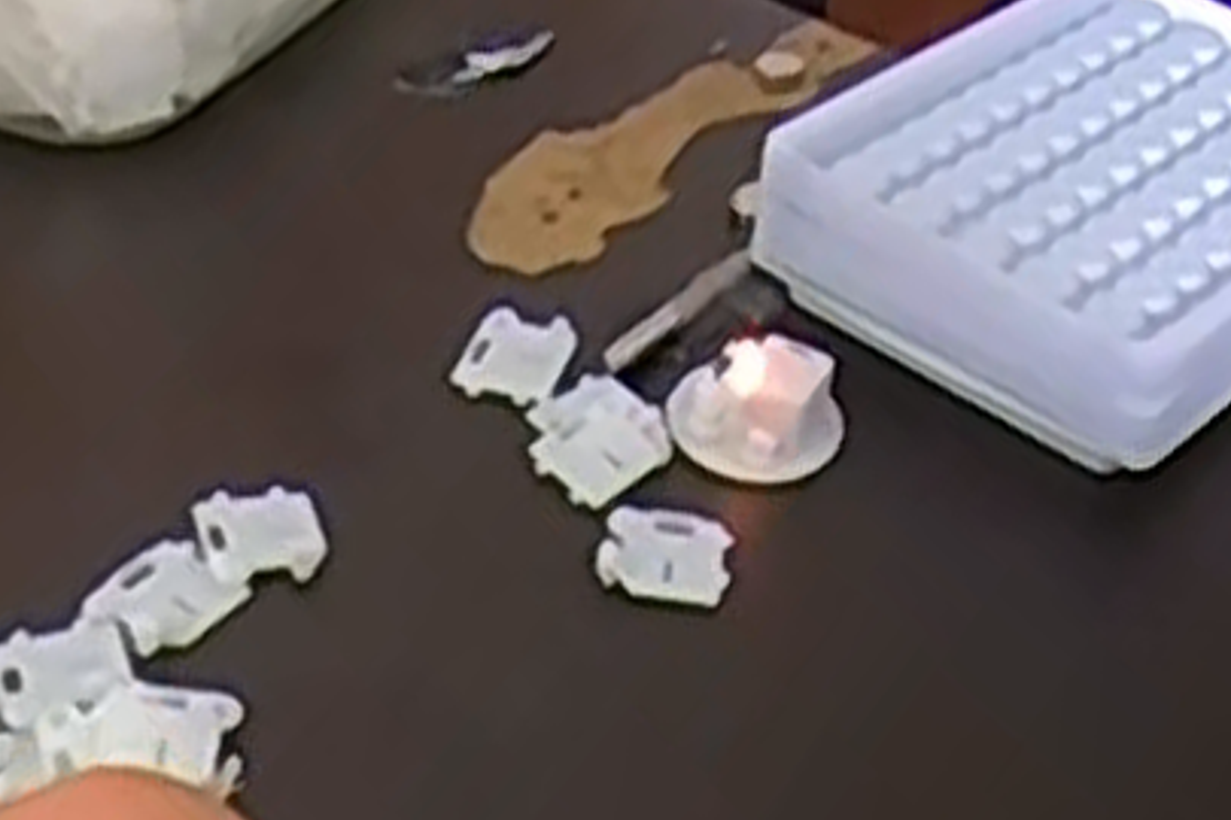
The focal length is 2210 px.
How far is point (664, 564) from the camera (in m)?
0.389
